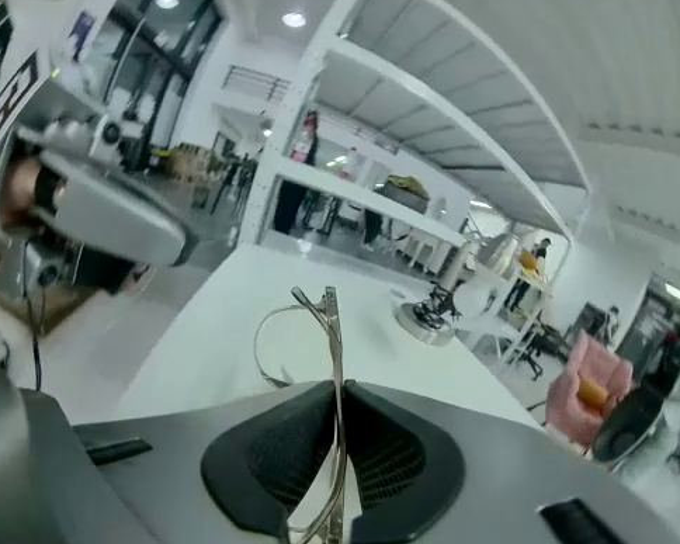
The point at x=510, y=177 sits 81.7 centimeters from the camera.
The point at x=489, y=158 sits 80.8 centimeters from the camera.
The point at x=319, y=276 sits 58.7 centimeters from the camera.
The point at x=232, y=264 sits 45.7 centimeters from the camera.
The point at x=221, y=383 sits 19.6 centimeters from the camera.
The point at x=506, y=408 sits 28.4 centimeters from the camera.
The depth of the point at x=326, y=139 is 533.7 centimeters.
